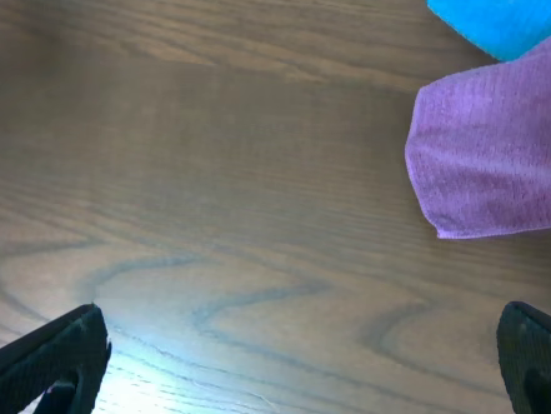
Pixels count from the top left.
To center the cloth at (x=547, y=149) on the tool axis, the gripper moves 179mm right and 24mm down.
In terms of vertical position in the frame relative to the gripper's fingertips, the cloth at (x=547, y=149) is further up.
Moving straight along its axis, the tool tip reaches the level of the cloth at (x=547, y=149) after 203mm.
